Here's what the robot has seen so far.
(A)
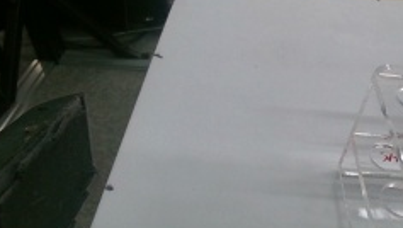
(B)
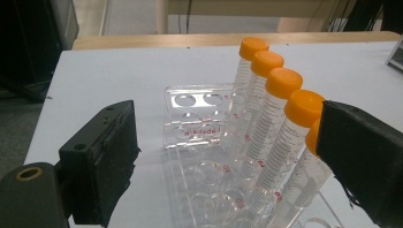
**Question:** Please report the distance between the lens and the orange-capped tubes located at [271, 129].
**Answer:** 7 in

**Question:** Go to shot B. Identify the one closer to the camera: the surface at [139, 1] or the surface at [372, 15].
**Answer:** the surface at [372, 15]

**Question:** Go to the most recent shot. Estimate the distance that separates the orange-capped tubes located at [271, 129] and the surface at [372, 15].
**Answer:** 64 in

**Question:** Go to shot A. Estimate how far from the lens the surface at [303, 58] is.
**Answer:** 11 in

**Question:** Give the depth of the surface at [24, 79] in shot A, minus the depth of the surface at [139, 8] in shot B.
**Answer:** -49 in

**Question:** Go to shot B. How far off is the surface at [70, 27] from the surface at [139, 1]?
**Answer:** 52 in

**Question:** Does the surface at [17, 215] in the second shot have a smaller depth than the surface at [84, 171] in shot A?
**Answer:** yes

